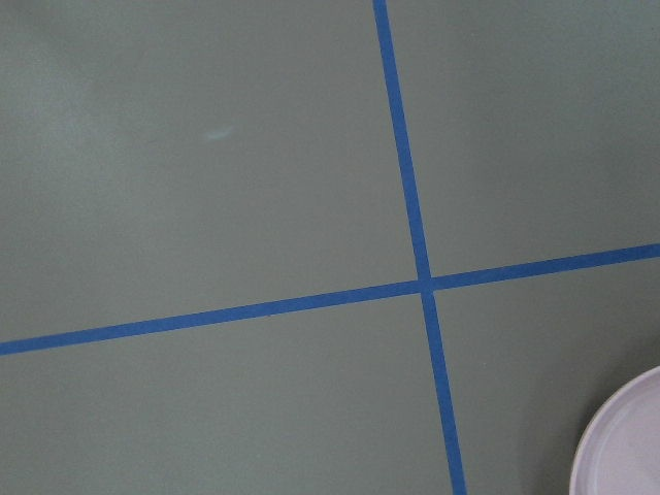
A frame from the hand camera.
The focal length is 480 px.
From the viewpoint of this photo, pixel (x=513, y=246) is 36 cm away.
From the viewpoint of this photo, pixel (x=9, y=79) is 40 cm away.
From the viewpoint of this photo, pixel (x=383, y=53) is 38 cm away.
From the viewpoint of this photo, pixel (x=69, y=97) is 39 cm away.
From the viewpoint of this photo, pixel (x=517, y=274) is 36 cm away.
